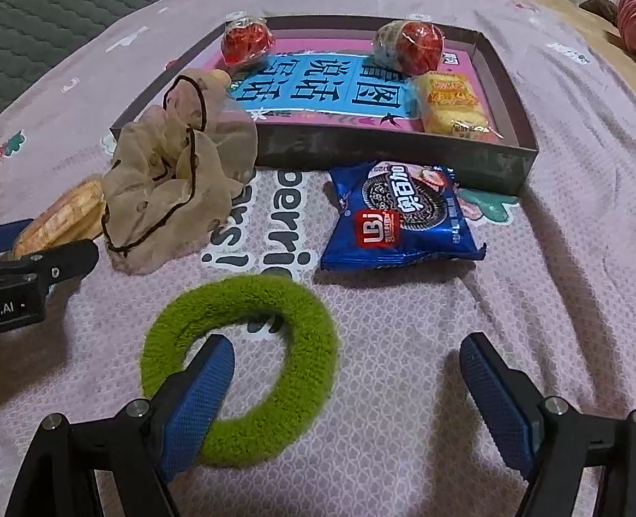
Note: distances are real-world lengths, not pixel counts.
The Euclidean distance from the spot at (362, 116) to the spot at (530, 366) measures 199 mm.
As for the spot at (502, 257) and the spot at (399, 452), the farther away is the spot at (502, 257).
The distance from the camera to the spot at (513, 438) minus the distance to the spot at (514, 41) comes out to -252 mm.
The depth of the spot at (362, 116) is 231 mm.
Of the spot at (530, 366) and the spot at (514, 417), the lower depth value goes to the spot at (514, 417).
